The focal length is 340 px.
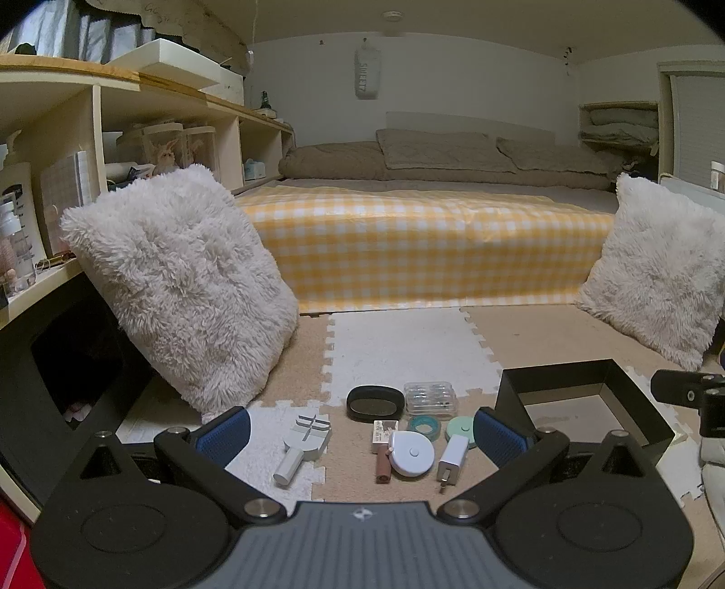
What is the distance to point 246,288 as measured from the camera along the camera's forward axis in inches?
18.88

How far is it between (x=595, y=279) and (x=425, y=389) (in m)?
0.54

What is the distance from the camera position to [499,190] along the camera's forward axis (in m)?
1.48

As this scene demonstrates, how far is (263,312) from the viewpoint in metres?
0.51

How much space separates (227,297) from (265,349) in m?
0.10

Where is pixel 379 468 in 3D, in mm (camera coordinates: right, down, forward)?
(20, 154, 355)

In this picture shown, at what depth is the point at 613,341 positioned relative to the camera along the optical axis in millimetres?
567

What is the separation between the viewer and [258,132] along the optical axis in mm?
1396

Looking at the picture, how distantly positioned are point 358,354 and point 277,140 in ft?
4.61

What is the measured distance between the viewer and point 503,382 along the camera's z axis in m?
0.41

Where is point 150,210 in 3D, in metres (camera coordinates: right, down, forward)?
(-0.271, -0.154, 0.352)

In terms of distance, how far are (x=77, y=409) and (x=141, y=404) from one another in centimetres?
12.8

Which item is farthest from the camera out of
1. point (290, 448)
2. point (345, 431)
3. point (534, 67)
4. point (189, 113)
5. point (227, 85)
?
point (534, 67)

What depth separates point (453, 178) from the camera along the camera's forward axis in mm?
1578

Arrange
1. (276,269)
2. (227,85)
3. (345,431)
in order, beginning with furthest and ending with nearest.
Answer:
(227,85) > (276,269) > (345,431)

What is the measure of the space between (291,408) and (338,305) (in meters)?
0.32

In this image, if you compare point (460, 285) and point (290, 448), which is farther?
point (460, 285)

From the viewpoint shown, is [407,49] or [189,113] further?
[407,49]

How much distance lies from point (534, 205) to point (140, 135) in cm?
93.8

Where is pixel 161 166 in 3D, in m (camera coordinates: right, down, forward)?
(-0.480, -0.394, 0.637)

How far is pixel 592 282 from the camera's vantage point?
666mm

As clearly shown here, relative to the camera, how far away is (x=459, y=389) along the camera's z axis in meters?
0.49

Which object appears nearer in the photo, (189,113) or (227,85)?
(189,113)
